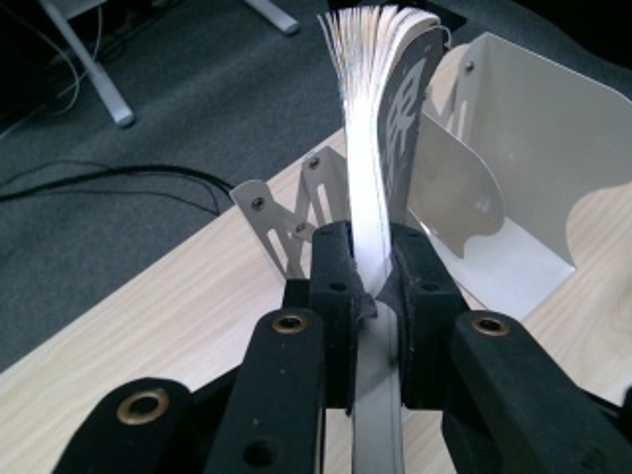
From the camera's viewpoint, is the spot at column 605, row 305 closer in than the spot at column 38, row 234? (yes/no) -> Yes
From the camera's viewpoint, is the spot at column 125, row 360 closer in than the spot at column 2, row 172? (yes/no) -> Yes
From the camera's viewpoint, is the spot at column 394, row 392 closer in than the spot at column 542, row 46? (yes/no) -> Yes
